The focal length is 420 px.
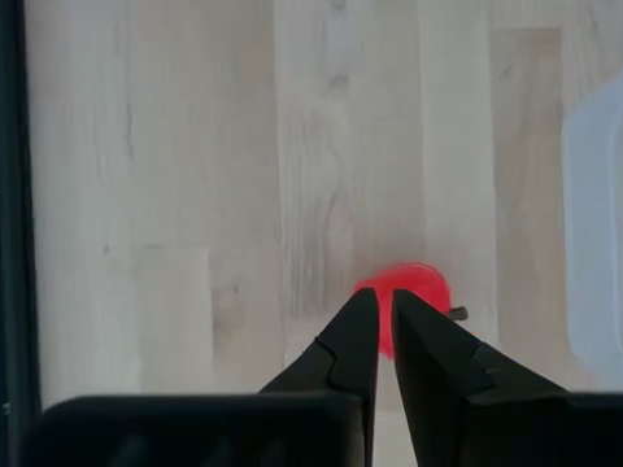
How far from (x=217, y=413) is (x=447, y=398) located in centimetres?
4.1

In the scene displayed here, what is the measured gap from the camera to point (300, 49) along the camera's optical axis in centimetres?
26.5

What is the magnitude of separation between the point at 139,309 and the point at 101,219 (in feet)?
0.20

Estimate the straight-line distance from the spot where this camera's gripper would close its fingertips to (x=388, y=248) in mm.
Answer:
160

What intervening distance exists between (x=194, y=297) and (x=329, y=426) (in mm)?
252

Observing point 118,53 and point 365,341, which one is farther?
point 118,53

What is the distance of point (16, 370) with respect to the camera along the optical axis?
0.875 feet

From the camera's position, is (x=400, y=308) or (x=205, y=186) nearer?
(x=400, y=308)

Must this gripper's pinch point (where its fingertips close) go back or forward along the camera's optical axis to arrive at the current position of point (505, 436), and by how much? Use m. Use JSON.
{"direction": "back", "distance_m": 0.063}

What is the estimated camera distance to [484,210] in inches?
10.26

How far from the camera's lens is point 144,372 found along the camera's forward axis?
27.7 centimetres

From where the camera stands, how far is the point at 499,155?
0.26m

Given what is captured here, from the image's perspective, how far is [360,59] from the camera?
263 millimetres

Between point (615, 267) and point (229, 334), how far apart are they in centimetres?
25.4

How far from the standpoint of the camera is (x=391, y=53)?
0.859 ft

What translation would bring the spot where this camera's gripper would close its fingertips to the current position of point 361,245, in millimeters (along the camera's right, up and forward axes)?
(12, 12, 158)

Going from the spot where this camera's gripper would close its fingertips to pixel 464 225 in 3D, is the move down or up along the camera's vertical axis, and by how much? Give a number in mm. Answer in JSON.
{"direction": "up", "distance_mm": 26}

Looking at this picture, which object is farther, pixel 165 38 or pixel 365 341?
pixel 165 38

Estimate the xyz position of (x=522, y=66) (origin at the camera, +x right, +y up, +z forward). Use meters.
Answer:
(0.134, 0.106, 0.256)

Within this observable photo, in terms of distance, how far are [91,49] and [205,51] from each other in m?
0.07

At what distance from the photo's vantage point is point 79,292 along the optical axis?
278 millimetres

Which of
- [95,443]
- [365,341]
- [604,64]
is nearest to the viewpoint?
[95,443]

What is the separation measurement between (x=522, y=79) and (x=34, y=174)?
314 mm

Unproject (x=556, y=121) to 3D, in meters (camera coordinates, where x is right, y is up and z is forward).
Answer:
(0.157, 0.072, 0.256)

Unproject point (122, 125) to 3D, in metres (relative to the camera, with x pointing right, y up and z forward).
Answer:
(-0.117, 0.068, 0.273)

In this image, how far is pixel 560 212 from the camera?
257mm

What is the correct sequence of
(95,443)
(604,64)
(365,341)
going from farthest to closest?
(604,64) > (365,341) > (95,443)
